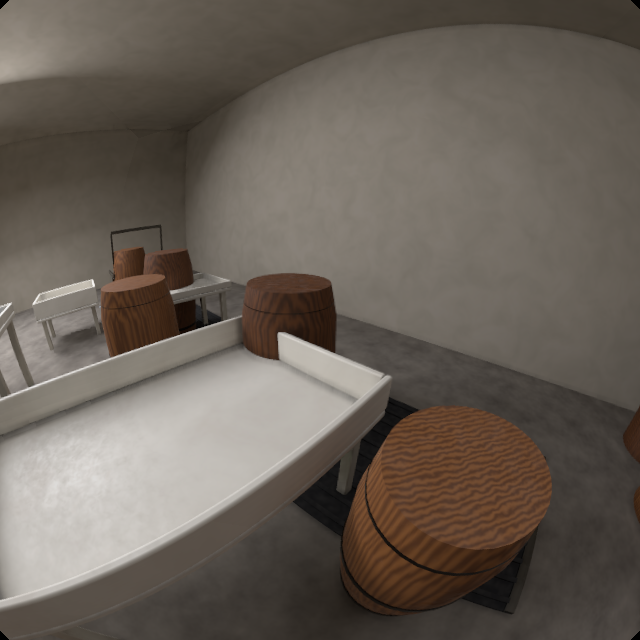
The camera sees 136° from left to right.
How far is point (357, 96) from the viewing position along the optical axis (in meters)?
2.605

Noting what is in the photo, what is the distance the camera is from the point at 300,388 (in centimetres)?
115.4

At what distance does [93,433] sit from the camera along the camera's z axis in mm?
720

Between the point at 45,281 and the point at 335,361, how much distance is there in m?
7.093

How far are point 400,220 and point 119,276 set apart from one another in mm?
4066

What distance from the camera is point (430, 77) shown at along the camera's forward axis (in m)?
1.968

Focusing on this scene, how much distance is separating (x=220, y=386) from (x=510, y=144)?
123.64 inches

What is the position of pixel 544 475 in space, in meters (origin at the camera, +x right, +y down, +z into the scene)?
(0.512, 0.355, 0.386)

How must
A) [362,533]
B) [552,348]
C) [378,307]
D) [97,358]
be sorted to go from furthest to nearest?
[378,307] > [97,358] > [552,348] > [362,533]

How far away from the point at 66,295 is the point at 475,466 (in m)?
3.993

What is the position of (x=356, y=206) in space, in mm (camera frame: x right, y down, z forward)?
(458, -1425, 3153)

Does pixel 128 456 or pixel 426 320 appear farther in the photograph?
pixel 426 320

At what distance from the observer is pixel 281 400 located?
1069mm

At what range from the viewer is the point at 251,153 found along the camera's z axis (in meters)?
4.118

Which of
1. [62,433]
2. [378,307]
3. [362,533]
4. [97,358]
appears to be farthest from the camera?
[378,307]

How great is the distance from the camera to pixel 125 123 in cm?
388.9

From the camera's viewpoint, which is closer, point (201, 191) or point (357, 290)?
point (357, 290)

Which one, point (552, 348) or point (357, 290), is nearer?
point (552, 348)

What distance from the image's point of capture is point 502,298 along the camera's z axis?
7.582ft

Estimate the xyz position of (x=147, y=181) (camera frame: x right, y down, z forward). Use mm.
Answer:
(-4404, -3536, 5243)

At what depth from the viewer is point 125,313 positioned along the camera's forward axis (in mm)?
1334

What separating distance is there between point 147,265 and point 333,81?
3.438 m

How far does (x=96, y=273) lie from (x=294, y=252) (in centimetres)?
515.2
